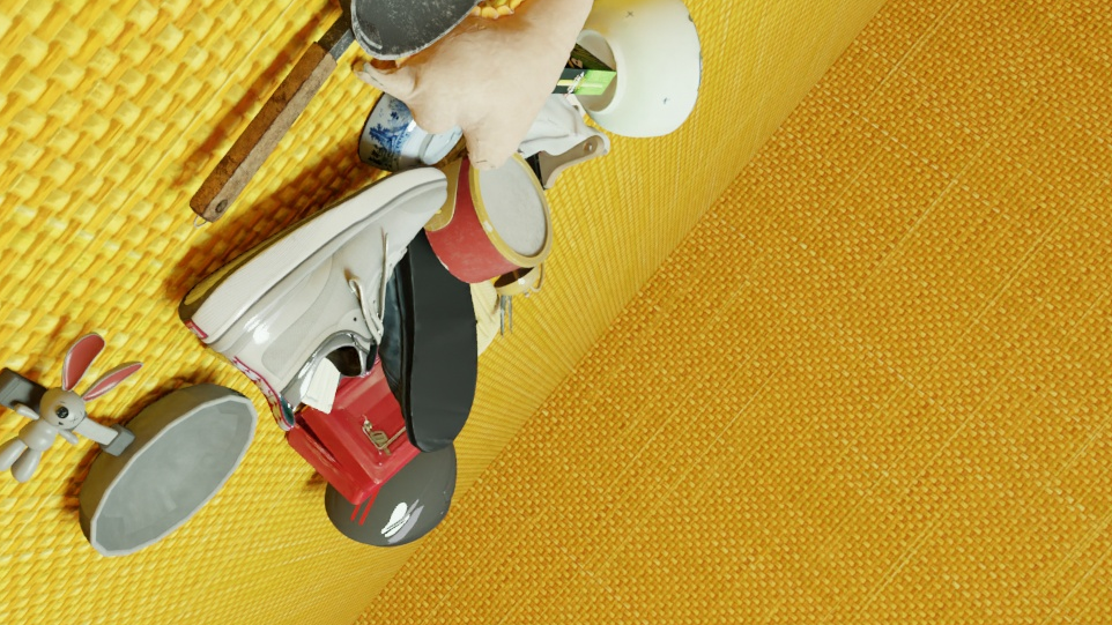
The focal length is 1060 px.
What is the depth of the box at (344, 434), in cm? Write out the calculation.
Edges: (288, 442), (383, 369)
Real size across the view ≈ 14.0 cm
Apparent size = √((383 - 288)² + (442 - 369)²) = 120 px
Depth = focal length × real size / apparent size = 1060 × 14.0 / 120 = 123.7 cm
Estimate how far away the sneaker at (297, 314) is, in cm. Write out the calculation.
Edges: (239, 370), (445, 176)
Real size across the view ≈ 22.1 cm
Apparent size = √((445 - 239)² + (370 - 176)²) = 283 px
Depth = focal length × real size / apparent size = 1060 × 22.1 / 283 = 82.8 cm
